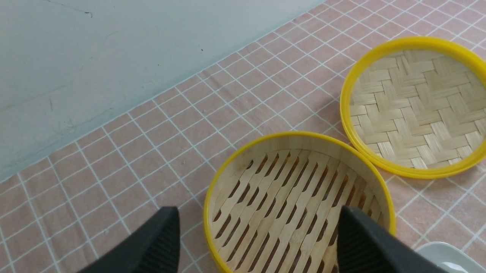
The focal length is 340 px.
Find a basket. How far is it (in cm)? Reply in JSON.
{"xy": [303, 135], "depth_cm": 48.7}
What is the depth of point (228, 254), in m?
0.416
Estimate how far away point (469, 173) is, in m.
0.485
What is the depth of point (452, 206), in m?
0.457
